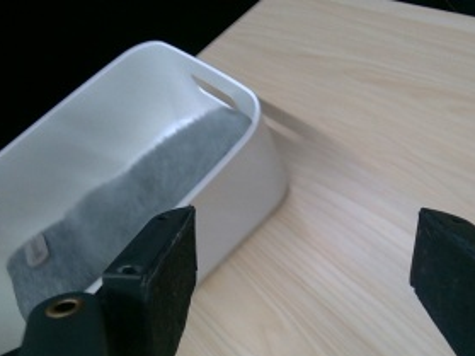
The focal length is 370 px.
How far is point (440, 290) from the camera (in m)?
0.087
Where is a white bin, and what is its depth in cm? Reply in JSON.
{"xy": [157, 87], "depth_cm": 38.2}
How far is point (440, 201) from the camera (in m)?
0.276
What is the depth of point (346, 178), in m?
0.314
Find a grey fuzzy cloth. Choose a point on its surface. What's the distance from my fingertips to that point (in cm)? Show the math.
Where the fingertips would meet: pixel (297, 225), depth ≈ 11.2 cm
Grey fuzzy cloth: pixel (60, 263), depth ≈ 27.2 cm
Forward = object depth − fingertip depth = 27.2 − 11.2 = 16.0 cm
Right of the fingertips ≈ -16.3 cm
Down from the fingertips ≈ 3.7 cm
Total distance = √(forward² + right² + down²) = √(16.0² + (-16.3)² + 3.7²) = 23.1 cm
